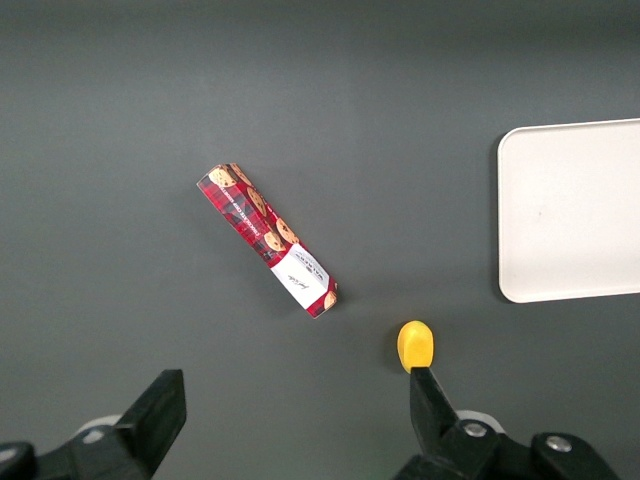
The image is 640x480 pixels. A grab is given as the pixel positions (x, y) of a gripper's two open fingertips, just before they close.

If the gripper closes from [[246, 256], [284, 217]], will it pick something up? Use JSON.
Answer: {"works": true}

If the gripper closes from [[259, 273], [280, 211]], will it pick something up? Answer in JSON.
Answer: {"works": true}

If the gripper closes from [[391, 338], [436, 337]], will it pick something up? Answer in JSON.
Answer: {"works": true}

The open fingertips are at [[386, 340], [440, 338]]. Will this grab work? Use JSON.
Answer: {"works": true}

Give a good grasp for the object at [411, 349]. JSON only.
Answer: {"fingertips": [[389, 353], [434, 325]]}

